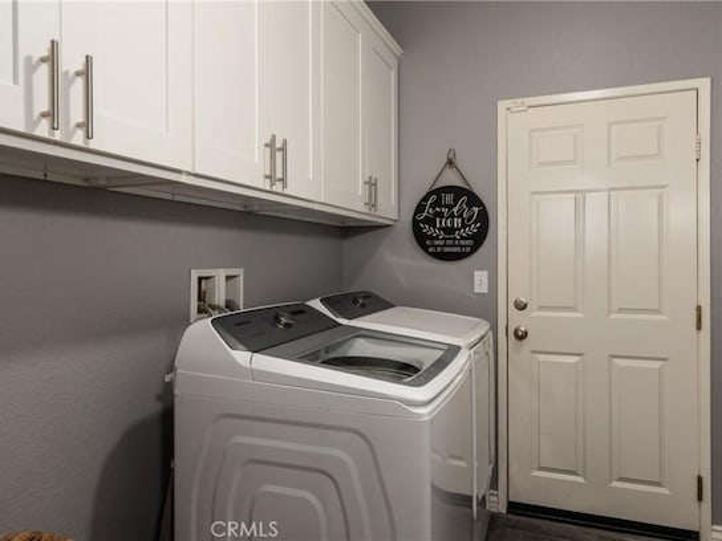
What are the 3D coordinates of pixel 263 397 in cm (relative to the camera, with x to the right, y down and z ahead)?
(-23, 31, 116)

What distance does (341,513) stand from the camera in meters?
1.09

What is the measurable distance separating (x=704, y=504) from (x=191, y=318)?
7.38 feet

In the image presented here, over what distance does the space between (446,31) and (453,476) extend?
216 centimetres

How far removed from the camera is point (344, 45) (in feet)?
6.27

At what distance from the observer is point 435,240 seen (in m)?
2.45

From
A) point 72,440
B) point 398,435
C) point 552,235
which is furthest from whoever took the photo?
point 552,235

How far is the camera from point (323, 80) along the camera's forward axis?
176cm

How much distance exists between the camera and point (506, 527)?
7.13 ft

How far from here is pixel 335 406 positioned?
1.09m

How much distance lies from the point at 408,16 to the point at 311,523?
7.96 feet

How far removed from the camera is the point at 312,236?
93.4 inches

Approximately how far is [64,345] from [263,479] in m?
0.59

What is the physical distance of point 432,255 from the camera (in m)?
2.47

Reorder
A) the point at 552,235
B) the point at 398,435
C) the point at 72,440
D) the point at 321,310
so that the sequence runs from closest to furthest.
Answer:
the point at 398,435 < the point at 72,440 < the point at 321,310 < the point at 552,235

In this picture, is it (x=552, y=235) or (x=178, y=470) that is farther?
(x=552, y=235)

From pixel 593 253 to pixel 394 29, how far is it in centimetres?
157

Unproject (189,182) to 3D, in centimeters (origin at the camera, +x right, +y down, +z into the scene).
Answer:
(-41, -21, 117)

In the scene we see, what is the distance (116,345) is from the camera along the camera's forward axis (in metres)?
1.35

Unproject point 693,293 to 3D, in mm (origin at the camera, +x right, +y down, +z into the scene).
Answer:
(1447, 101, 2010)

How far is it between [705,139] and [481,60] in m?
1.08

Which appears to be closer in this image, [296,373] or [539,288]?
[296,373]

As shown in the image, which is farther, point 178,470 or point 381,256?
point 381,256
